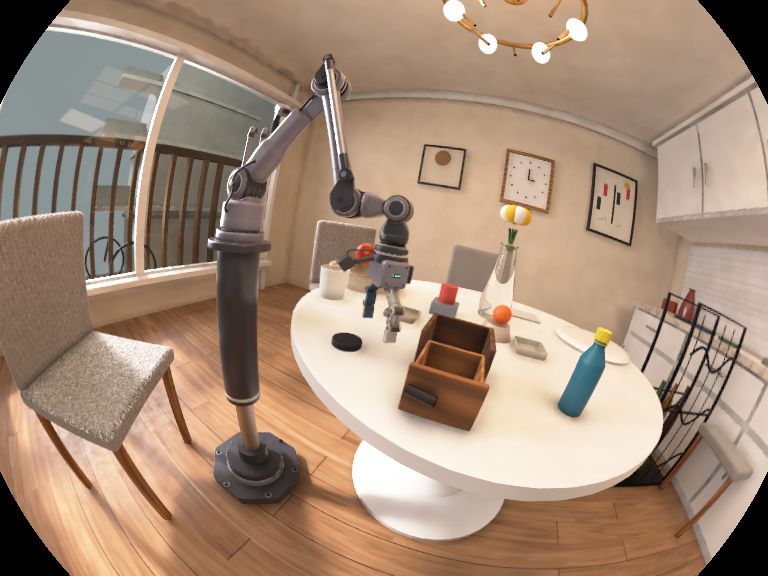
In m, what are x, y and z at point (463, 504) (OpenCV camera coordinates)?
(0.316, 0.861, 0.730)

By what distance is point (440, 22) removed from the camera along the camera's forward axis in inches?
45.29

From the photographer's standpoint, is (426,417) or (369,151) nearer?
(426,417)

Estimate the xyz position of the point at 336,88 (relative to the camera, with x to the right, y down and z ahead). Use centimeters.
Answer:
(-9.9, -41.5, 41.5)

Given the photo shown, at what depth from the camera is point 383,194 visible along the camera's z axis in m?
2.773

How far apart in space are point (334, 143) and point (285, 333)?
1867mm

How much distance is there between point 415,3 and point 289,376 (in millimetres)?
2725

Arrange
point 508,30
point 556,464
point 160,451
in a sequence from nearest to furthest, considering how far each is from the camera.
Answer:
point 556,464, point 160,451, point 508,30

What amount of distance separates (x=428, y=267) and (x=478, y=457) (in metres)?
2.535

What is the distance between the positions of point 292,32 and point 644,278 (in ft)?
14.145

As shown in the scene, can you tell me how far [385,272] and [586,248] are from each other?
2665 mm

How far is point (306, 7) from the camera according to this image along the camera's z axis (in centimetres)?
104.6

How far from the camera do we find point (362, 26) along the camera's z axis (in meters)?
1.317

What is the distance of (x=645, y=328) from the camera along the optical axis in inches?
56.77

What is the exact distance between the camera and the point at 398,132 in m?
2.580

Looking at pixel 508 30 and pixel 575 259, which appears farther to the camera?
pixel 575 259

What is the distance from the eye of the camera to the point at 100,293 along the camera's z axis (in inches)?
43.24

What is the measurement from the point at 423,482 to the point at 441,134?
2.970 meters

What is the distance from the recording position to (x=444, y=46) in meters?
1.451

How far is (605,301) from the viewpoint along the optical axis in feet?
6.667

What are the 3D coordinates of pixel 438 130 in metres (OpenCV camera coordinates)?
(0.600, -1.735, 2.417)

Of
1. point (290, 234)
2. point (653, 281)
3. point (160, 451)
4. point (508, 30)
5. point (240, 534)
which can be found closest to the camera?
point (240, 534)

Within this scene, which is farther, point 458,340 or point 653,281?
point 653,281
